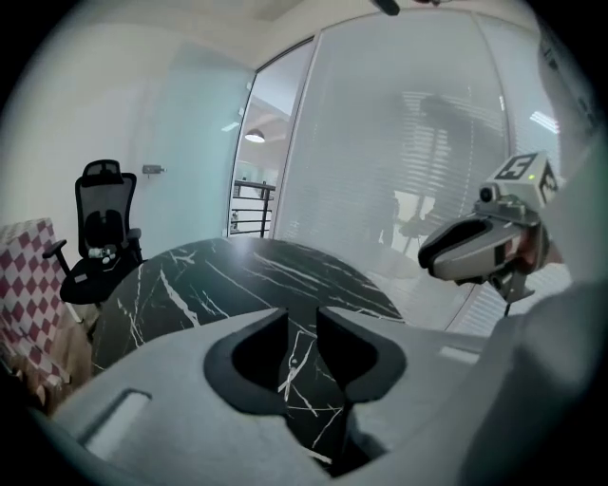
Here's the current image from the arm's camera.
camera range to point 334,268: 55.8 cm
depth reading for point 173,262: 35.7 cm
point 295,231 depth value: 86.3 cm
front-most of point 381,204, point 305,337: point 305,337
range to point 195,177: 114.5 cm
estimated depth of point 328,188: 69.6 cm
